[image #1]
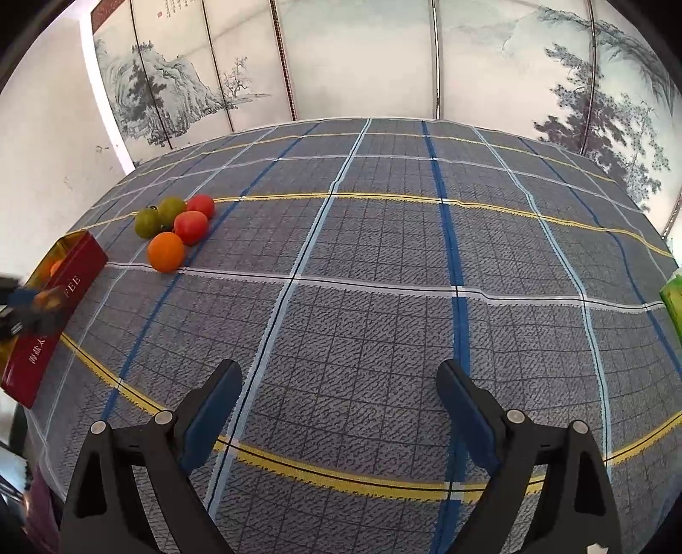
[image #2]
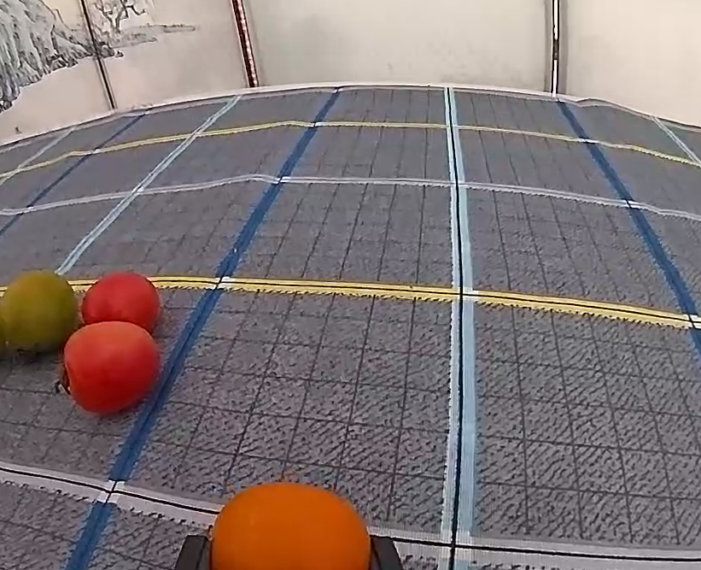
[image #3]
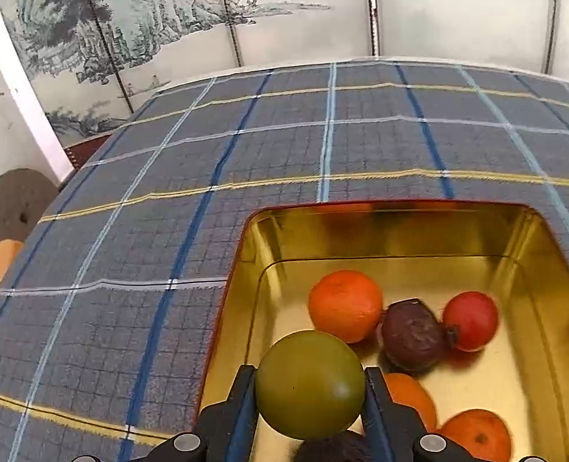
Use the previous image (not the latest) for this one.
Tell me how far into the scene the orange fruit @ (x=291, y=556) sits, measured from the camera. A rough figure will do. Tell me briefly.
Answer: Estimated at 0.09 metres.
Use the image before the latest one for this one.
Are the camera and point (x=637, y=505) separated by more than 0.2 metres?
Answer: no
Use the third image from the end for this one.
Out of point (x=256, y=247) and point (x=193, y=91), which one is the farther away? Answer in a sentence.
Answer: Point (x=193, y=91) is farther.
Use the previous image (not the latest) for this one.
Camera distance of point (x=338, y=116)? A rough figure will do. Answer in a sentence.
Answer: Point (x=338, y=116) sits about 0.42 metres away.
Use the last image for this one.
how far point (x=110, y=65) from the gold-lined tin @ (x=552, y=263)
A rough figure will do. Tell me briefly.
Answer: Just about 1.46 metres.
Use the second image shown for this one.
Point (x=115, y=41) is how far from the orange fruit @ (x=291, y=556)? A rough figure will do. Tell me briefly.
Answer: Close to 1.20 metres.
